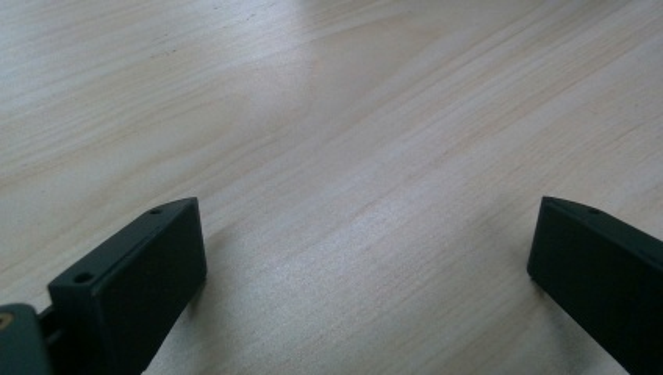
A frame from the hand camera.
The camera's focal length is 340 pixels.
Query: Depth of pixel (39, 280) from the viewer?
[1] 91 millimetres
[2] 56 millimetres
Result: [1] 91 millimetres
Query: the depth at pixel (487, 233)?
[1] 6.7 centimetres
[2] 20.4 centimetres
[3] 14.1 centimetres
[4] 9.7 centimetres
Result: [4] 9.7 centimetres
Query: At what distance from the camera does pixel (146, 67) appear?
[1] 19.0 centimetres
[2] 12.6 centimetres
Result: [2] 12.6 centimetres
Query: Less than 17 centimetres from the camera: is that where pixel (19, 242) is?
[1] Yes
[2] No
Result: [1] Yes
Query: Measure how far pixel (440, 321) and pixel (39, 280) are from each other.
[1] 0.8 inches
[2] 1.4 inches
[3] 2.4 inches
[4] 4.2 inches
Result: [4] 4.2 inches
